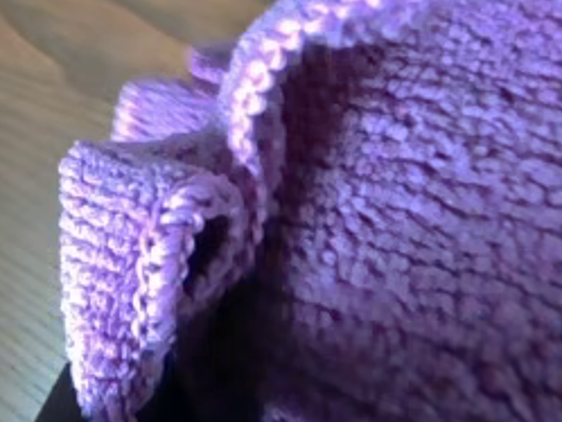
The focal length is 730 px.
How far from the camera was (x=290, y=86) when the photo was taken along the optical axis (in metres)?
0.091

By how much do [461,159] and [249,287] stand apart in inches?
1.08

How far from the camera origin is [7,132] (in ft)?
0.592

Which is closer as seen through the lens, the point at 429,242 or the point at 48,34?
the point at 429,242

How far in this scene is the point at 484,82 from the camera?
0.289 feet

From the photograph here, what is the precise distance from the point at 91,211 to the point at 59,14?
0.388 feet

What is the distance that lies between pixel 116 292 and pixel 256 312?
0.071 feet

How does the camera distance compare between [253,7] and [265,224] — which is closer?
[265,224]

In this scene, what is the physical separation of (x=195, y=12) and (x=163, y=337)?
4.26 inches

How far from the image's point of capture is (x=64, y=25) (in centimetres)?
17.5

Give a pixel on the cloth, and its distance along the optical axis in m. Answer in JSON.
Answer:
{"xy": [116, 362], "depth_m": 0.069}

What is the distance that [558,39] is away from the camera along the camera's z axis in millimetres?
88

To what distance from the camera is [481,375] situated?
8.2 centimetres

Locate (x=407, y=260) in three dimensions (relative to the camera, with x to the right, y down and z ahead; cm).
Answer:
(1.3, 0.5, 8.4)

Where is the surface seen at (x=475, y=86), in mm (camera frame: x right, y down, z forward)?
(21, -14, 88)

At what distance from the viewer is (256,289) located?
88 millimetres

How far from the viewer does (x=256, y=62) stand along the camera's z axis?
0.086m
